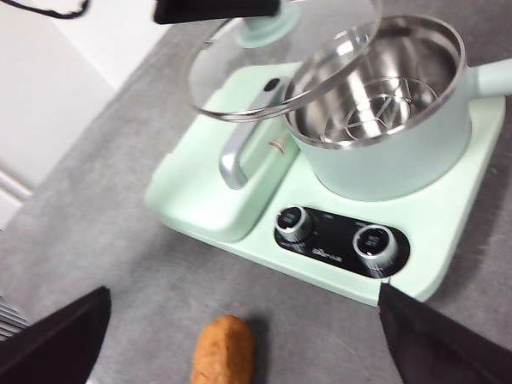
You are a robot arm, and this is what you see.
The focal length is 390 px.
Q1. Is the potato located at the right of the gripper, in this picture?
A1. no

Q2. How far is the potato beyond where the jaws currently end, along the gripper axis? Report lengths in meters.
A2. 0.167

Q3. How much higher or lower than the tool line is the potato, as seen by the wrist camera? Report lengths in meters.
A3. 0.197 down

